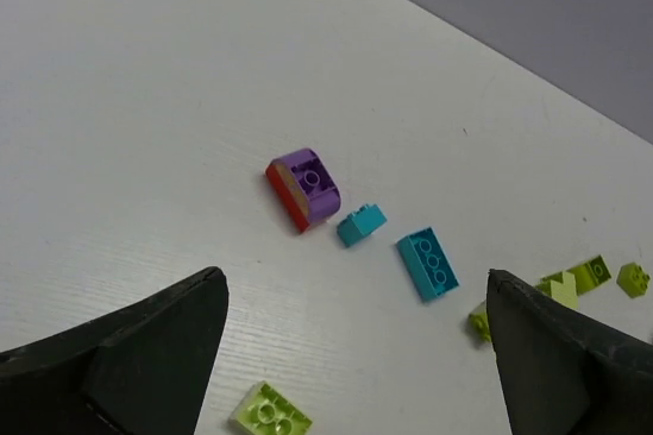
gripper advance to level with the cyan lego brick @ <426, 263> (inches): 6.7
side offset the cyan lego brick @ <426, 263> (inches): 2.2 right
